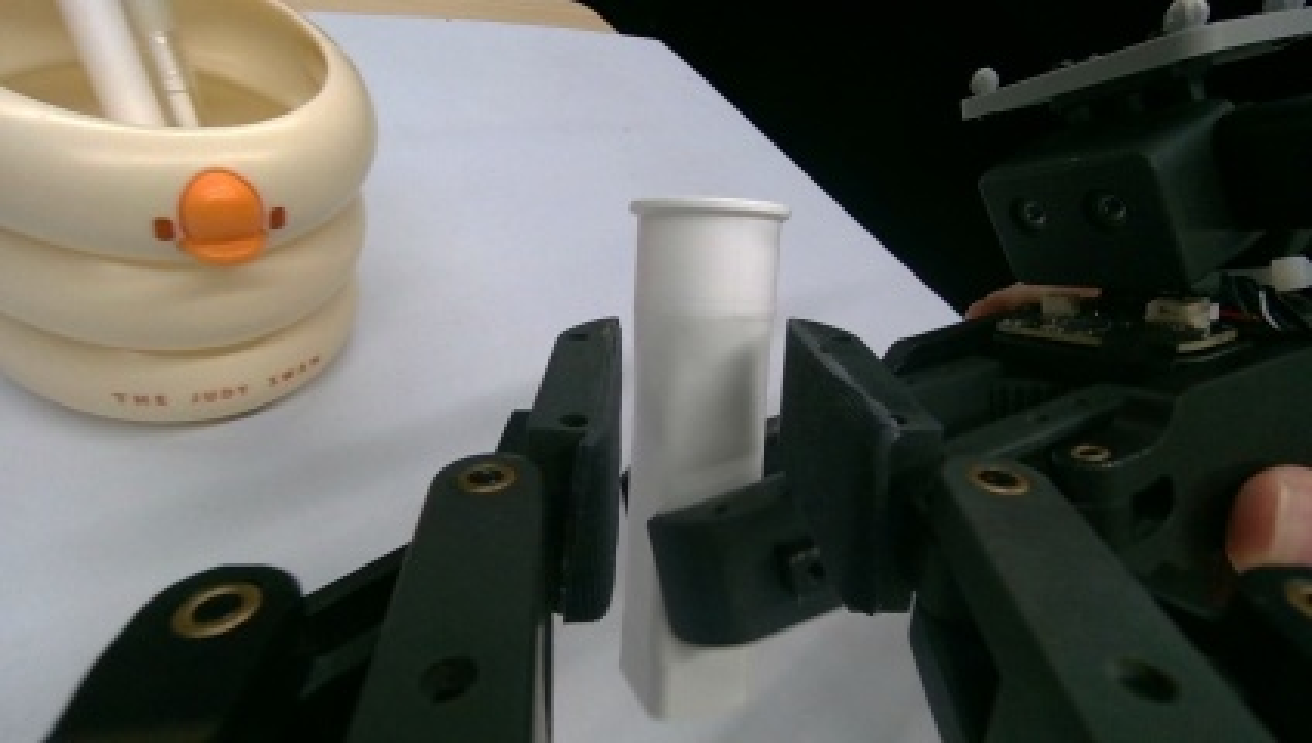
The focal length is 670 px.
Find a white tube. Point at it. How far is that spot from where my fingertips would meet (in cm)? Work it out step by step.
Where the fingertips would meet: pixel (716, 409), depth ≈ 11.2 cm
White tube: pixel (707, 239), depth ≈ 9.7 cm
Ahead = object depth - fingertip depth = 9.7 - 11.2 = -1.5 cm
Right of the fingertips ≈ -0.3 cm
Down from the fingertips ≈ -2.5 cm
Straight-line distance = √(ahead² + right² + down²) = √((-1.5)² + (-0.3)² + (-2.5)²) = 2.9 cm
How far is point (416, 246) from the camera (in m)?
0.289
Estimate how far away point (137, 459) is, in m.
0.188
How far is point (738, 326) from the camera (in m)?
0.099
